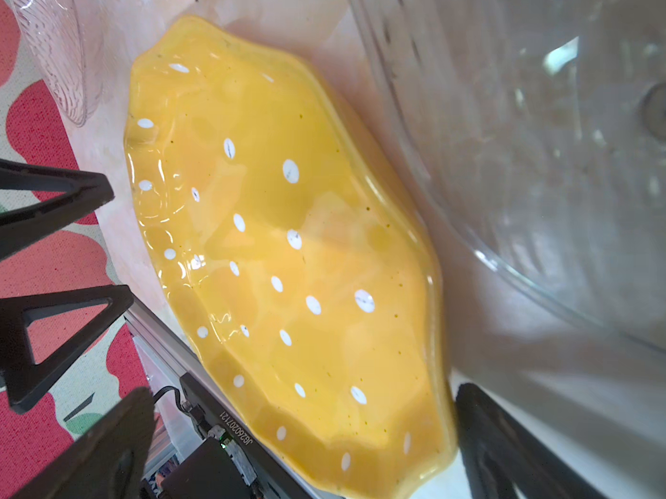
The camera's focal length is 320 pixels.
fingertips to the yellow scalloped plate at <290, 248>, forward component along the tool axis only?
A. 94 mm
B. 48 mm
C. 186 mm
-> B
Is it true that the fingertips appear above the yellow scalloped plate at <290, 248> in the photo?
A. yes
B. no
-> B
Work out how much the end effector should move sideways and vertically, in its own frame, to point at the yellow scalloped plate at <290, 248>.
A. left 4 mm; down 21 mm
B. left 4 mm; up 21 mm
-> B
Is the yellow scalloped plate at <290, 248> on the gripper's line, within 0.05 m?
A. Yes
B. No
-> A
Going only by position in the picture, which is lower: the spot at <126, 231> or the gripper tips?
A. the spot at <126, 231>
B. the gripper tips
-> B
